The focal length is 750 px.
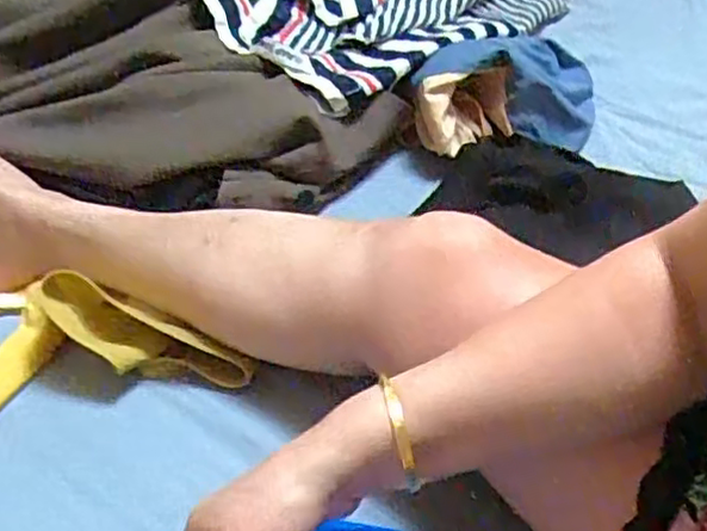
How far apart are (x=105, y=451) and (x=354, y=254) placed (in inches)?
9.58

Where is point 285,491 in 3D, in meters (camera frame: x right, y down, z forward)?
(-0.035, 0.118, 0.405)

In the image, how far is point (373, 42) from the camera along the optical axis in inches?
29.94

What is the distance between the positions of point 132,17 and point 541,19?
18.16 inches

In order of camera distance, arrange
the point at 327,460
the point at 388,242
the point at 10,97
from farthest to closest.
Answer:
the point at 10,97, the point at 388,242, the point at 327,460

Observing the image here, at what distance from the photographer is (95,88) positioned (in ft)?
2.378

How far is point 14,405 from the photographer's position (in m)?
0.608

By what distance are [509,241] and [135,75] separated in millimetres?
388

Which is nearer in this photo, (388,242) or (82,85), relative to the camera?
(388,242)

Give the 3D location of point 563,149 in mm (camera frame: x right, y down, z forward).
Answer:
(215, -119, 751)

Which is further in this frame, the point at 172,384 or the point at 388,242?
the point at 172,384

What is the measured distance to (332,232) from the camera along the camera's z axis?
559 mm

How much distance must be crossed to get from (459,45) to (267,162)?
0.763 feet

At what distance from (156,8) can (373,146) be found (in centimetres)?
24.5

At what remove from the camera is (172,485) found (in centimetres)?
56.7

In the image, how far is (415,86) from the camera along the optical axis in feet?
2.383

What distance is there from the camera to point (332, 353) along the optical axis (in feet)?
1.800

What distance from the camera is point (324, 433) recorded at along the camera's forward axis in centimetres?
41.6

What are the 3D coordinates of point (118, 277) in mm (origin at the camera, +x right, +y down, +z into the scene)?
(-194, 9, 653)

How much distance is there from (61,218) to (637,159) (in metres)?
0.552

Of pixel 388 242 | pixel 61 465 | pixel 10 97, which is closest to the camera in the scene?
pixel 388 242

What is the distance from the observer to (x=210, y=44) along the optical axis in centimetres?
72.6
